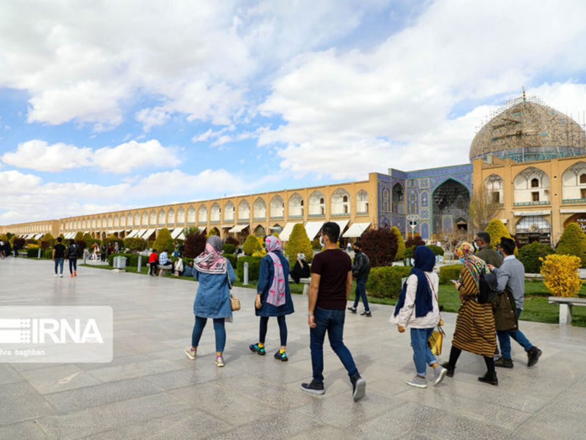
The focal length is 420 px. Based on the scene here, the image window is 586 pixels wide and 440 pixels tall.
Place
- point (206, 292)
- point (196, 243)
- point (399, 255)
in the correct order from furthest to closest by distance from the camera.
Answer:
point (399, 255), point (196, 243), point (206, 292)

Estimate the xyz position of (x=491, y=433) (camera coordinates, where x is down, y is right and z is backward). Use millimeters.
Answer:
(1355, 1262, -2643)

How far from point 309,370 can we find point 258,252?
1279 cm

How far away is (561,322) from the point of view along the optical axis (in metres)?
6.38

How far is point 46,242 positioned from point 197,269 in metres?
39.9

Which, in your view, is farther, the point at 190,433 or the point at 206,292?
the point at 206,292

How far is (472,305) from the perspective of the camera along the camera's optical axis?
3687 millimetres

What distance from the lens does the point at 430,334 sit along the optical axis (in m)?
3.72

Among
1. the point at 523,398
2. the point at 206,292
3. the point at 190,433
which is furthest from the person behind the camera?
the point at 206,292

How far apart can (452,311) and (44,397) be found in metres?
6.58

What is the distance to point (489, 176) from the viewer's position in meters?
34.7

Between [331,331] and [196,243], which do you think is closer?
[331,331]

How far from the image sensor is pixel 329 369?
4057 mm

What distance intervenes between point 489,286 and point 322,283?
1486 mm

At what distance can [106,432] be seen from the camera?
8.66 ft

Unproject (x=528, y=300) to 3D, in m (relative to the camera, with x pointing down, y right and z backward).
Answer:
(1.78, 5.19, -9.14)

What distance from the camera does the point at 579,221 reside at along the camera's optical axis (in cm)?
3036

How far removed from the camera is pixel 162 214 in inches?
2372

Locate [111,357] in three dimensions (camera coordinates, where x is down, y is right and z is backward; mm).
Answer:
(1403, -1852, -4377)

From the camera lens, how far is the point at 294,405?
3.12 meters

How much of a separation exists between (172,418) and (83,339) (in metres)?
2.93

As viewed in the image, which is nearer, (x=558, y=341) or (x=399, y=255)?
(x=558, y=341)

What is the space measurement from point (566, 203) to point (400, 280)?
27912mm
